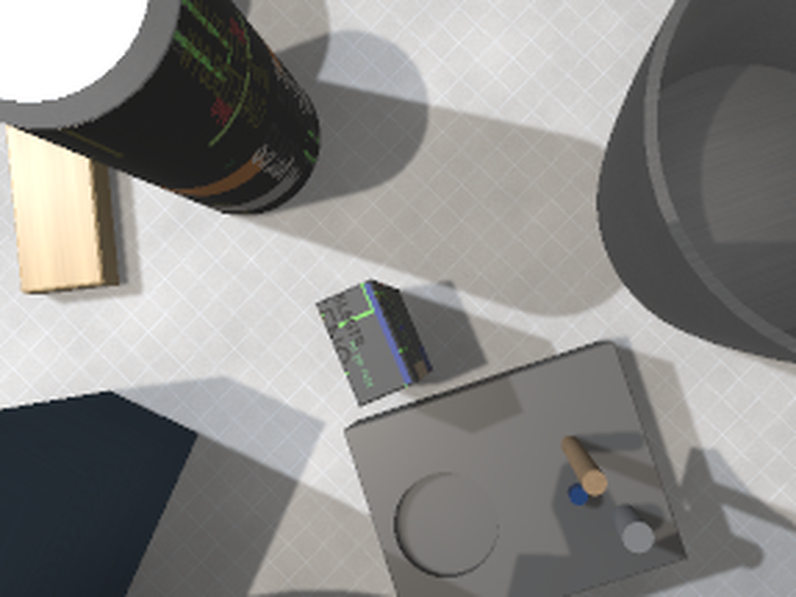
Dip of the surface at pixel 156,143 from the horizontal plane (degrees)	90
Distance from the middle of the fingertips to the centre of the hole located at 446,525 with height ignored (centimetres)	2.0
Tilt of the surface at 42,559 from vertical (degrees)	0
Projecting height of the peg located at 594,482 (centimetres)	6.0
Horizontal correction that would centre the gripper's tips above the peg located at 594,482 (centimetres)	2.6
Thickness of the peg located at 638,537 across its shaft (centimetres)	0.8
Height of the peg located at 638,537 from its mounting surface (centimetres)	2.3
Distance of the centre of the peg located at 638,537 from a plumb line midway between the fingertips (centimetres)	3.9
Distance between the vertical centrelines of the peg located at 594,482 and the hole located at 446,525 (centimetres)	4.5
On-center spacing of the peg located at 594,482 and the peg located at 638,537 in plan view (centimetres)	2.7
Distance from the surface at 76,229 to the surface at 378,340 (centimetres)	12.7
